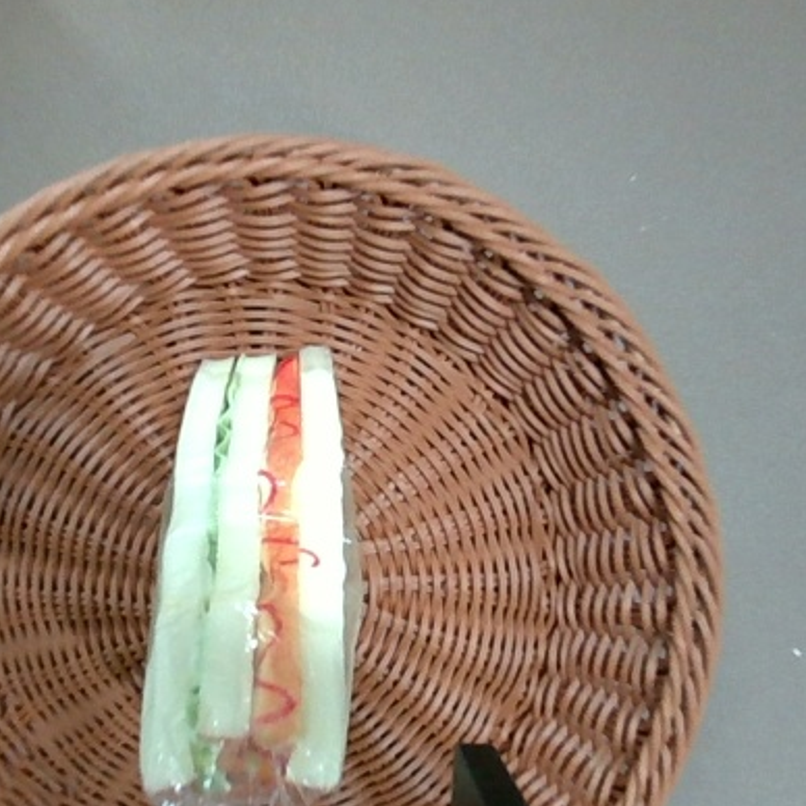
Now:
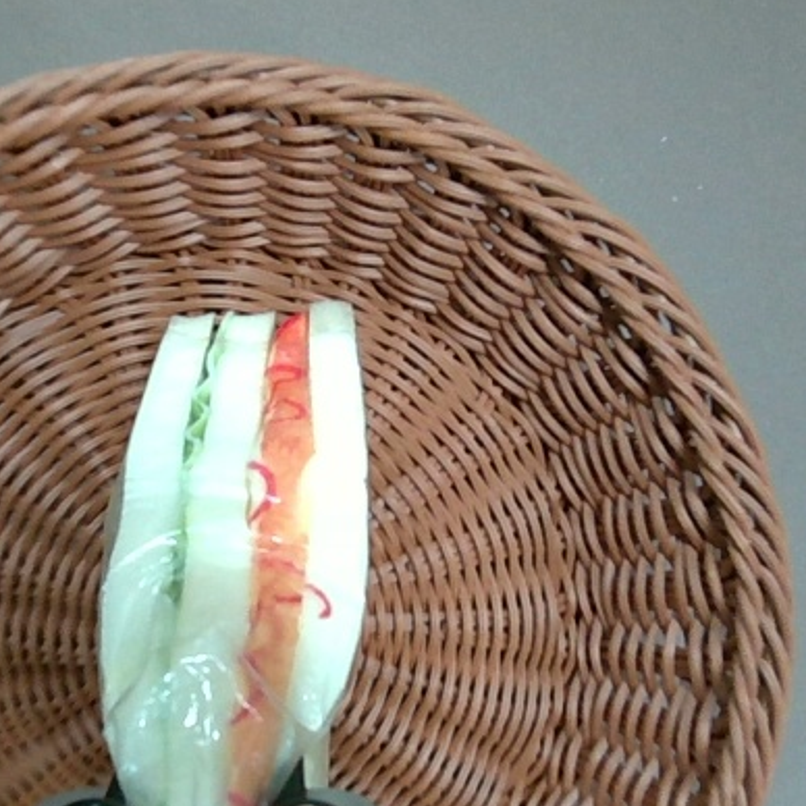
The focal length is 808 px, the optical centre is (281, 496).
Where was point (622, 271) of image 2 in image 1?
[583, 301]
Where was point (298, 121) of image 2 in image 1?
[322, 187]
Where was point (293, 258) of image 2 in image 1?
[321, 287]
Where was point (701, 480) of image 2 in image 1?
[648, 467]
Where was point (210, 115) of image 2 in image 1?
[253, 183]
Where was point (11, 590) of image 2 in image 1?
[96, 557]
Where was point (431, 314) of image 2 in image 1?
[433, 331]
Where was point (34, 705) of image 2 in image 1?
[115, 649]
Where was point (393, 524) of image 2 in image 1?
[402, 503]
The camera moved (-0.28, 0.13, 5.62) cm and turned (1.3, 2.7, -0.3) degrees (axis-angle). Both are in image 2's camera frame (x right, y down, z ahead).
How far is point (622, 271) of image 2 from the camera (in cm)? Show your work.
Same point in image 1: (583, 301)
Lens distortion: small
Without the rotation = (583, 301) rotated by (-1.3, -2.7, 0.3) degrees = (540, 325)
Disparity in x = 540 - 622 = -82 px
Pixels from centre = 540 - 281 = 259 px
Depth = (focal length * move right - pixels from centre * move ahead) / disparity = (808 * (-0.28) - 259 * 5.62) / (-82) = (-226.24 - 1455.58) / (-82) = -1681.82 / (-82) = 20.5 cm
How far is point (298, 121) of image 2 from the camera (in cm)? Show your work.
Same point in image 1: (322, 187)
Lens distortion: small
Without the rotation = (322, 187) rotated by (-1.3, -2.7, 0.3) degrees = (285, 208)
Disparity in y = 208 - 121 = 87 px
Pixels from centre = 208 - 496 = -288 px
Depth = (focal length * move down - pixels from centre * move ahead) / disparity = (808 * 0.13 - (-288) * 5.62) / 87 = (105.04 - (-1618.56)) / 87 = 1723.6 / 87 = 19.8 cm
